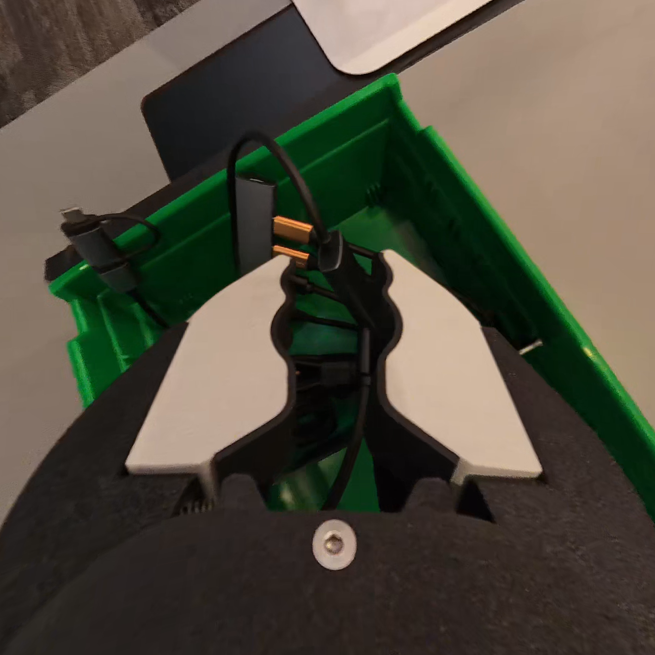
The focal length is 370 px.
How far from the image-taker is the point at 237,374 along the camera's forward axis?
0.268ft

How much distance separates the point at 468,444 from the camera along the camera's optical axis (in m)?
0.07

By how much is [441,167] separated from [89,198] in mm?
315

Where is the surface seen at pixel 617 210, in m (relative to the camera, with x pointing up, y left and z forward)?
(0.077, -0.190, 0.230)

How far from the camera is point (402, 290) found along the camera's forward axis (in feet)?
0.35

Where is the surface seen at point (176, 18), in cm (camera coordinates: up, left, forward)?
(29.4, 14.3, 32.4)

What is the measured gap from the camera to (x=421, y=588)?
4.9 centimetres

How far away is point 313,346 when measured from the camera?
26.9 centimetres

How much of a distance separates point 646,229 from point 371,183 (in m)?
0.18

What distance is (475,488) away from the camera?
0.210 ft

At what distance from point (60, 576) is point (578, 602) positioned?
6.5cm

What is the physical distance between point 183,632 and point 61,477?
0.03 m

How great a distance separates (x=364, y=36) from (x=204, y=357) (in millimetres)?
313

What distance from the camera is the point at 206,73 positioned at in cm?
31.1

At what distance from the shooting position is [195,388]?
79mm

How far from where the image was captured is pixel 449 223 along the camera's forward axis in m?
0.20

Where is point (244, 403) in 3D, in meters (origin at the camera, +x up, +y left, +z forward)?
(-0.014, 0.016, 0.076)
